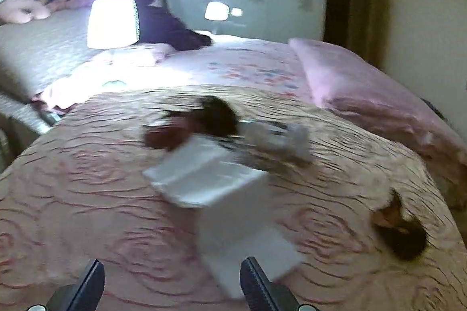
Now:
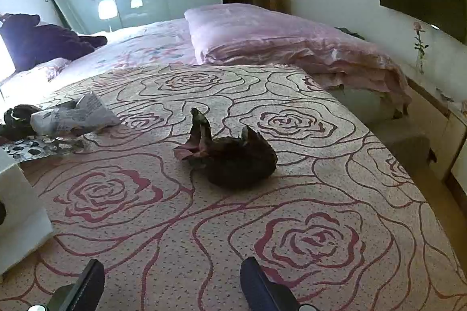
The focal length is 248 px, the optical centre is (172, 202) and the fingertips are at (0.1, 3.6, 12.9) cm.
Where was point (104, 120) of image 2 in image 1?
[309, 157]
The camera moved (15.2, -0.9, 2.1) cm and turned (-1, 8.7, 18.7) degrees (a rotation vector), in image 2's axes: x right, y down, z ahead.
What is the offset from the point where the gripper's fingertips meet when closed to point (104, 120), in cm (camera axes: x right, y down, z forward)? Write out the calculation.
Same point in image 1: (309, 157)
Lens distortion: too large to triangulate
Estimated depth ≈ 22.9 cm
Right of the camera ≈ -6.7 cm
Down from the camera ≈ -8.1 cm
Offset = (right, down, depth) − fingertips = (-6.7, -8.1, 22.9) − (0.1, 3.6, 12.9) = (-6.8, -11.7, 10.0) cm
Would closing now pinch that exact spot? no
